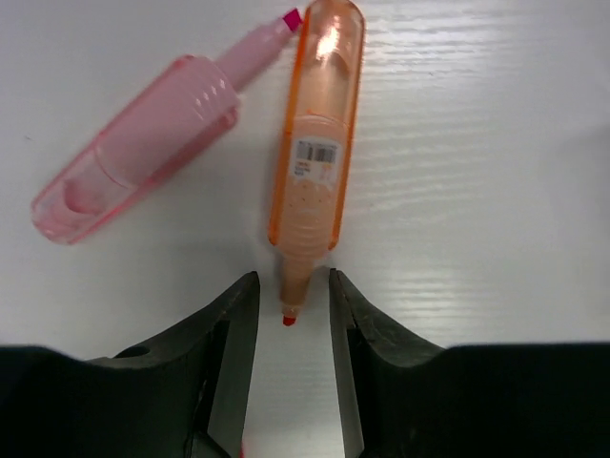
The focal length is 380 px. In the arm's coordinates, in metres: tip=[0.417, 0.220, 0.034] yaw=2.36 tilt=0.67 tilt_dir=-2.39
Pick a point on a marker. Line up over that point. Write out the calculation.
Marker: pixel (187, 109)
Spot straight below the gripper: (293, 280)
Error right in the image ≈ -0.034 m
Error up in the image ≈ 0.064 m
Image right, in the arm's axes = (cos(yaw), sin(yaw)) = (cos(2.36), sin(2.36)) = (-0.710, 0.704)
Image up, in the arm's axes = (-sin(yaw), cos(yaw)) = (-0.704, -0.710)
Move = error right · image right + error up · image up = -0.034 · (-0.710, 0.704) + 0.064 · (-0.704, -0.710) = (-0.021, -0.069) m
Goal = tip + move = (0.417, 0.220) + (-0.021, -0.069) = (0.396, 0.151) m
Length of the move = √((-0.021)² + (-0.069)²) = 0.072 m
Lined up before the move (within 0.02 m)? 0.072 ≥ 0.02, so no
